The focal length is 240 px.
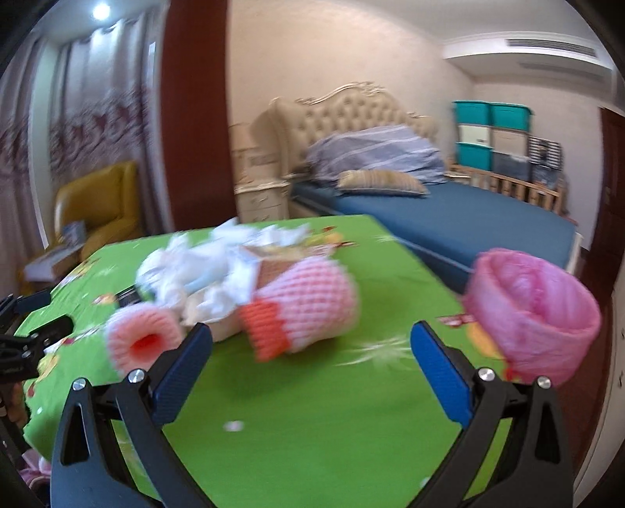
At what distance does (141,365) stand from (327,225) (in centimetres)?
45.9

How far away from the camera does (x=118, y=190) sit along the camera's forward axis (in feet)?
4.087

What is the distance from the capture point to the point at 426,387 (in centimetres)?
17.0

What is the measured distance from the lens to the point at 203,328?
0.341ft

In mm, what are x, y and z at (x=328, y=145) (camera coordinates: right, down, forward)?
(121, -838, 1676)

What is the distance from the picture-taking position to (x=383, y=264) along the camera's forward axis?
0.365 meters

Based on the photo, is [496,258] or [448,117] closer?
[496,258]

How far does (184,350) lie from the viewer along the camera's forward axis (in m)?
0.084

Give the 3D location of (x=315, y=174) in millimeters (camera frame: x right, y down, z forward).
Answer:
(28, -624, 1751)

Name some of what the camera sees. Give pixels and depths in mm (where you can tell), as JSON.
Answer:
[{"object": "blue cover", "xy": [468, 218], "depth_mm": 977}, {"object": "tissues", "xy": [203, 266], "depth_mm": 293}, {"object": "sleeves", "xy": [144, 340], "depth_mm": 168}, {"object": "nightstand", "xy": [261, 199], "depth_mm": 1754}, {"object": "pink-lined bin", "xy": [531, 312]}]

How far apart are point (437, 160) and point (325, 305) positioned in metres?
2.245

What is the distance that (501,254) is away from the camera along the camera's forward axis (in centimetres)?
32.4

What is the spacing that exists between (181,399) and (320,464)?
0.117 meters

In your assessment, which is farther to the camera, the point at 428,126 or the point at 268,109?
the point at 428,126

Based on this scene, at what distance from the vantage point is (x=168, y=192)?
0.764 m

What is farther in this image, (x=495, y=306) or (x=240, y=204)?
(x=240, y=204)

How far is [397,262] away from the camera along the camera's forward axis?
372mm

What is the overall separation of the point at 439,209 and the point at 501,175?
2221 millimetres
